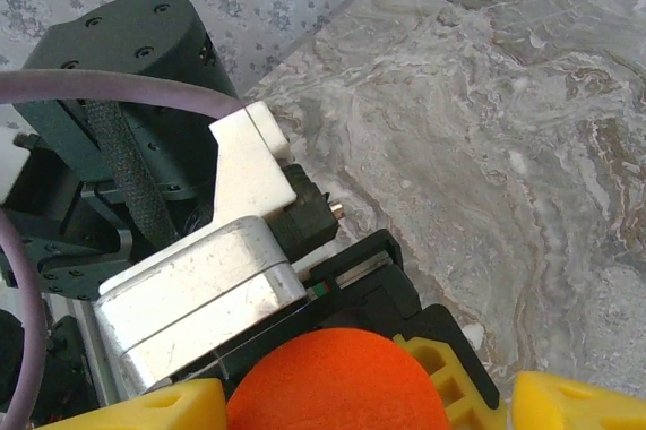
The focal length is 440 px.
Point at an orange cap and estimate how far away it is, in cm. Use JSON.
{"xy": [337, 418], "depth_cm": 8.9}
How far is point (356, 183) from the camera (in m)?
0.499
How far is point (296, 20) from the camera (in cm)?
74.9
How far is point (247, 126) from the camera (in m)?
0.113
